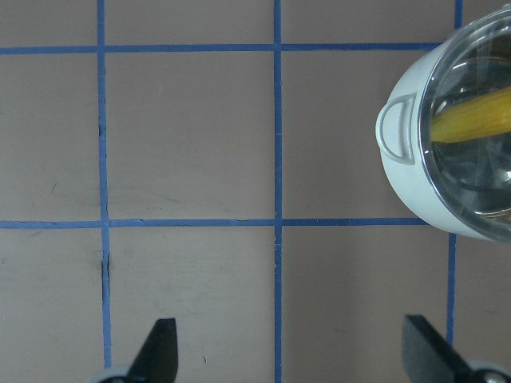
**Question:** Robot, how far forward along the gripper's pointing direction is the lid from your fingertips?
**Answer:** 28.0cm

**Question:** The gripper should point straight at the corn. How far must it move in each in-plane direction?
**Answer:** Right: 23.8cm, up: 11.5cm

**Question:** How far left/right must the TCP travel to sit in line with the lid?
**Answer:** Right: 22.8cm

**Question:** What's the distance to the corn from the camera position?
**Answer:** 41.4cm

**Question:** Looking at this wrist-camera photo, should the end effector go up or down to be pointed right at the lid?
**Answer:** Up

